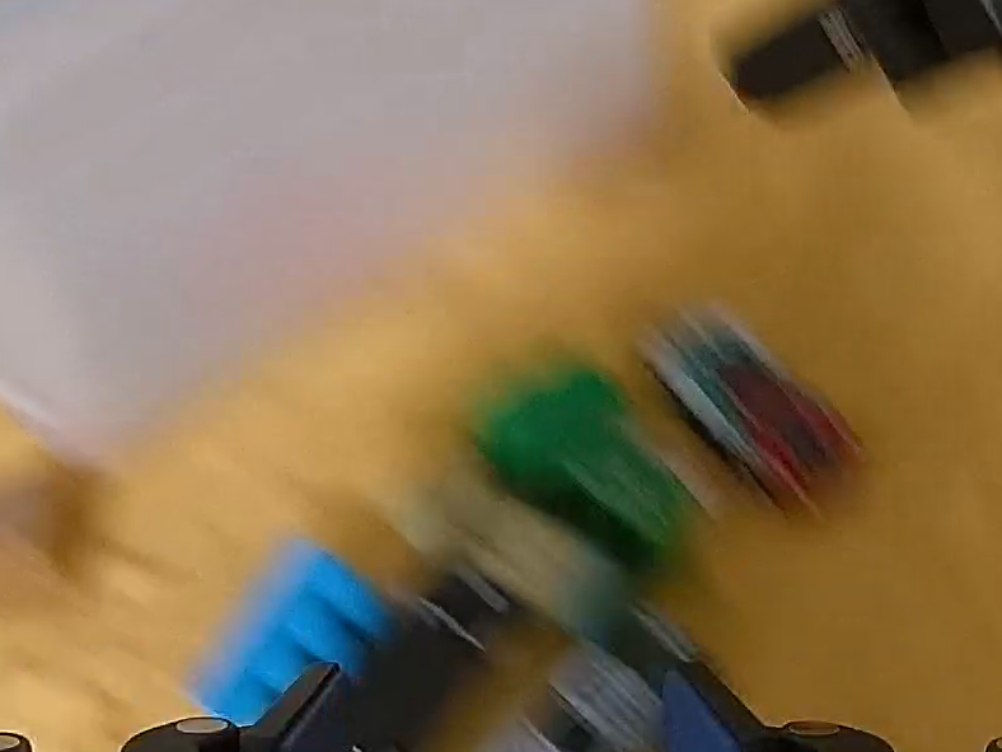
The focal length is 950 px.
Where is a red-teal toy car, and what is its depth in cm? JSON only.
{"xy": [755, 412], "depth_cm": 23.2}
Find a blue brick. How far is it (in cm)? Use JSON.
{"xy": [291, 629], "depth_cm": 21.1}
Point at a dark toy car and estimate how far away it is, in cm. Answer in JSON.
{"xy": [418, 699], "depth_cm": 20.9}
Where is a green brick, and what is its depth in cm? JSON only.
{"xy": [584, 457], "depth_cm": 22.6}
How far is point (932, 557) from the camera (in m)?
0.218
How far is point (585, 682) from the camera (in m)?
0.203
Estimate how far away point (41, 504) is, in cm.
24.0
